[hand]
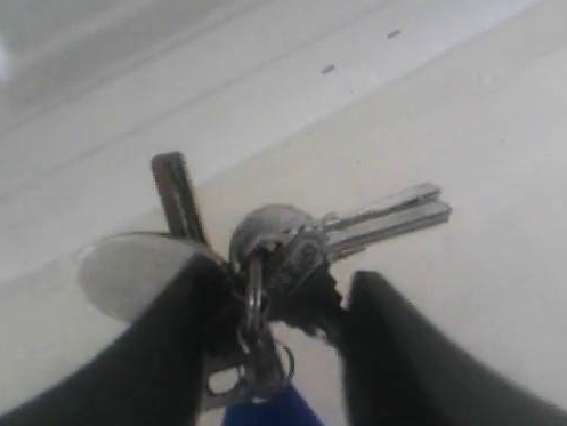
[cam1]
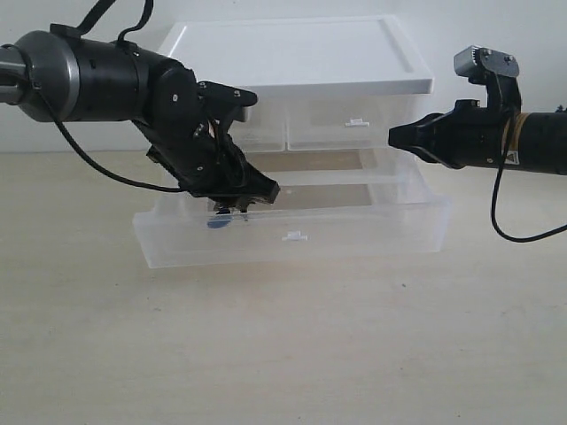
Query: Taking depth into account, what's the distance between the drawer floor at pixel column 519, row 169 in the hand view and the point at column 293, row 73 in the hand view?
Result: About 0.097 metres.
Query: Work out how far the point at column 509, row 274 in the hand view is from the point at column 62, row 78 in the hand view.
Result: About 0.195 metres.
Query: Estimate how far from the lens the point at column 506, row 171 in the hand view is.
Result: About 0.220 metres.
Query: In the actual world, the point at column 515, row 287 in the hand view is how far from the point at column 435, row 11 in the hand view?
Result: About 0.114 metres.
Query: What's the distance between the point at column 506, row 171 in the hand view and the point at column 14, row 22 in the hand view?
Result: About 0.211 metres.
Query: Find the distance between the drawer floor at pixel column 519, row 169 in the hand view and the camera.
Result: About 0.220 metres.
